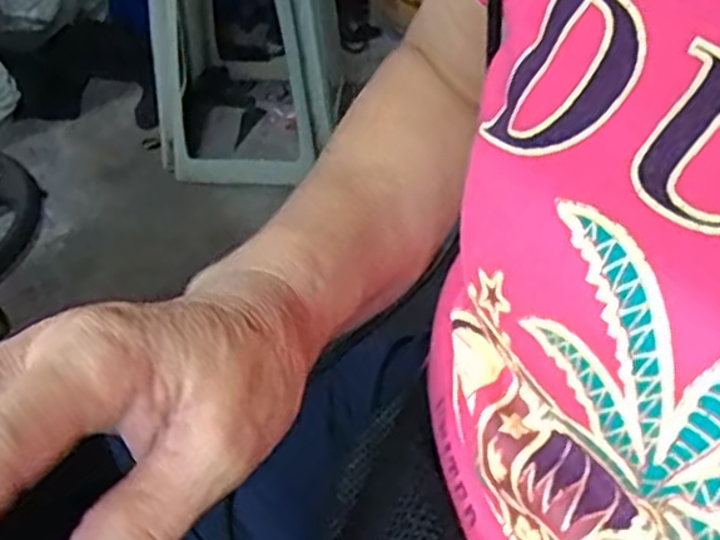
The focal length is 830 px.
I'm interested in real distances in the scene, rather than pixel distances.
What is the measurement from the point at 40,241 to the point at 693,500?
1.453m

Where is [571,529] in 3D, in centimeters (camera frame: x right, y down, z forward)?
(5.6, 6.8, 22.7)

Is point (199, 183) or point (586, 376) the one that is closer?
point (586, 376)

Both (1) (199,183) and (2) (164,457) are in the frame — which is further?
(1) (199,183)

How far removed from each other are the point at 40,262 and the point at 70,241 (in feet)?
0.212

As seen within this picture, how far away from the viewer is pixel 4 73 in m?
1.691

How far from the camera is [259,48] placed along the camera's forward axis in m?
1.809

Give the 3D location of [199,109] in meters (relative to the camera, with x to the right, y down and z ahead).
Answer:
(-0.323, -0.323, 1.639)

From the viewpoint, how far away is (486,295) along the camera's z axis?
0.805 ft

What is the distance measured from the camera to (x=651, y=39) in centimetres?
19.9

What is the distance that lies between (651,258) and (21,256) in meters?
1.435

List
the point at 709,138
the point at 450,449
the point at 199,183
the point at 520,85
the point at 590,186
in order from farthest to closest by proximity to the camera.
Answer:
the point at 199,183
the point at 450,449
the point at 520,85
the point at 590,186
the point at 709,138

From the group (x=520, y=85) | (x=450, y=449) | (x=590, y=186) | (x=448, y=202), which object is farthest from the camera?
(x=448, y=202)

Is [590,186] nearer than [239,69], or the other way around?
[590,186]

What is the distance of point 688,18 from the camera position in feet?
0.628

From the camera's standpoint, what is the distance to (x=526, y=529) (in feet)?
0.851

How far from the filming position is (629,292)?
200 mm

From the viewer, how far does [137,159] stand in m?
1.601

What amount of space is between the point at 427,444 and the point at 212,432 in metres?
0.122

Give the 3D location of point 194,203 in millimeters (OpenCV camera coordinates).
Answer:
(-309, -124, 1530)

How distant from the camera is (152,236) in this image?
1497 mm

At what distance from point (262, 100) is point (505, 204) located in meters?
1.550

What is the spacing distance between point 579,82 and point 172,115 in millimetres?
1362
